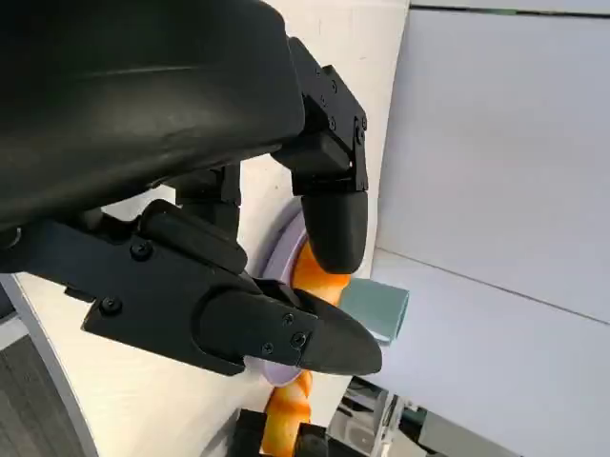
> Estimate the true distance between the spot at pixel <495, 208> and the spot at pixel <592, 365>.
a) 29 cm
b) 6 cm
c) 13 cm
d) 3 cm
a) 29 cm
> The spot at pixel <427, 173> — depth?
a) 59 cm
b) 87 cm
a) 59 cm
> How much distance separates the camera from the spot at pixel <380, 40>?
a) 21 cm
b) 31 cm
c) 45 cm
c) 45 cm
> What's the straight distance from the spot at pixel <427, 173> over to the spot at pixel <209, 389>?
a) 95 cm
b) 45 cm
b) 45 cm
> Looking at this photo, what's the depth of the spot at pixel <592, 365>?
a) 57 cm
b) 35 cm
a) 57 cm
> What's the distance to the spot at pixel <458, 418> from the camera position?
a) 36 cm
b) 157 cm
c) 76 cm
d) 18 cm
c) 76 cm
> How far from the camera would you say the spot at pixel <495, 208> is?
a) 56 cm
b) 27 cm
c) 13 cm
a) 56 cm
